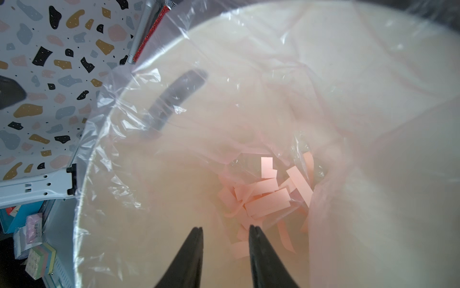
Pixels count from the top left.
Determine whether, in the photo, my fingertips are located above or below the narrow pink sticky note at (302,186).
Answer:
Below
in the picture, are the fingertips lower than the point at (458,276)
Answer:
No
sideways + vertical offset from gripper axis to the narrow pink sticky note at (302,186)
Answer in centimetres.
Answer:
Right by 12.5 centimetres / down by 9.3 centimetres
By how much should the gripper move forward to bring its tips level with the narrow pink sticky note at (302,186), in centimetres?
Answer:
14.8 centimetres
